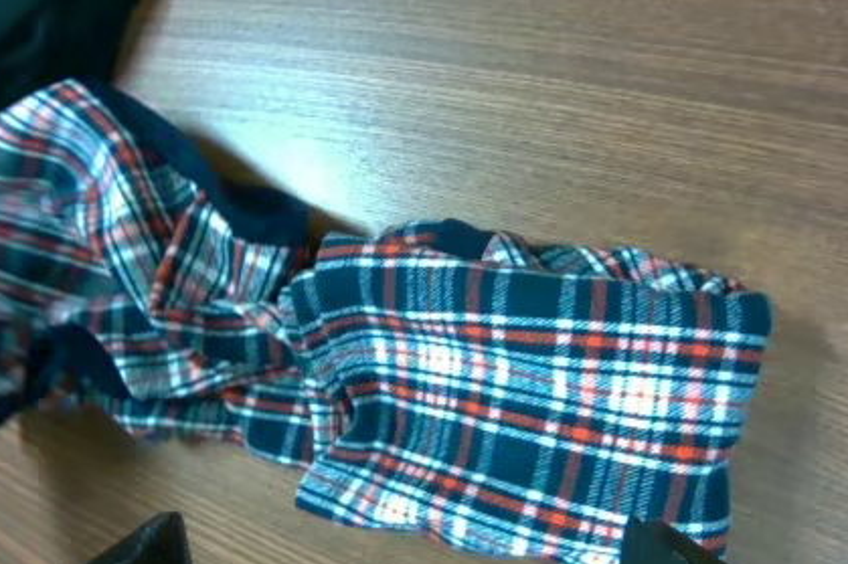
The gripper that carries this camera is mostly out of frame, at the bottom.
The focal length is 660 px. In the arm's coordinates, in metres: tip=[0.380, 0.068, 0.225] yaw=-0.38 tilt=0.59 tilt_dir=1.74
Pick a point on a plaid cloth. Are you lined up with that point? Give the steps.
Plaid cloth: at (496, 381)
Going straight down, the gripper lands at: (572, 420)
Gap right in the image: about -0.032 m
Gap up in the image: about 0.015 m
Image right, in the arm's axes = (cos(yaw), sin(yaw)) = (cos(-0.38), sin(-0.38)) = (0.929, -0.371)
Image up, in the arm's axes = (-sin(yaw), cos(yaw)) = (0.371, 0.929)
Move = gap right * image right + gap up * image up = -0.032 * (0.929, -0.371) + 0.015 * (0.371, 0.929) = (-0.024, 0.026) m
New position = tip + move = (0.380, 0.068) + (-0.024, 0.026) = (0.356, 0.094) m
Distance to move = sqrt((-0.024)^2 + 0.026^2) = 0.035 m
Lined up (within 0.02 m)? 0.035 >= 0.02, so no
